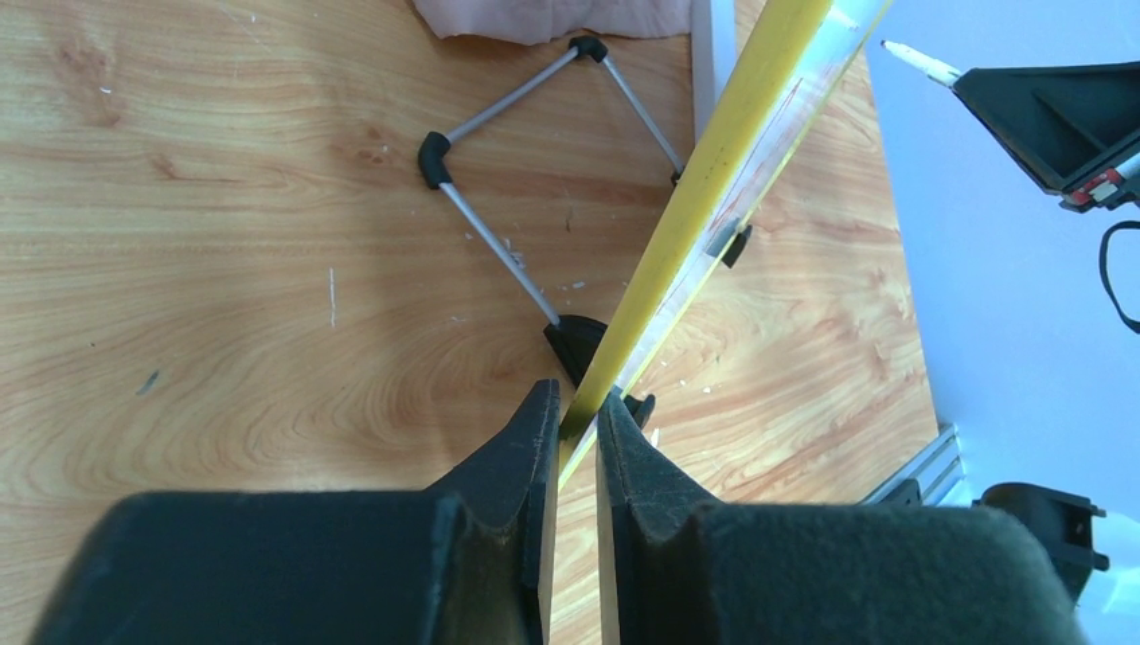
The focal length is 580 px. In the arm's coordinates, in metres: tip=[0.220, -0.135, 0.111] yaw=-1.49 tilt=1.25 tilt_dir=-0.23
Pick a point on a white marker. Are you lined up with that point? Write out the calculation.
White marker: at (944, 74)
Where the gripper would land if lowered vertically: (390, 424)
Error right in the picture ≈ 0.240 m
Error up in the picture ≈ 0.208 m
Picture right, in the arm's axes = (cos(yaw), sin(yaw)) = (cos(-1.49), sin(-1.49)) = (0.081, -0.997)
Picture up, in the arm's axes = (-sin(yaw), cos(yaw)) = (0.997, 0.081)
Move = error right × picture right + error up × picture up = 0.240 × (0.081, -0.997) + 0.208 × (0.997, 0.081) = (0.227, -0.222) m
Target = tip + move = (0.220, -0.135) + (0.227, -0.222) = (0.447, -0.357) m
Distance to move = √(0.227² + (-0.222)²) = 0.318 m
Lined up (within 0.02 m)? 0.318 ≥ 0.02, so no
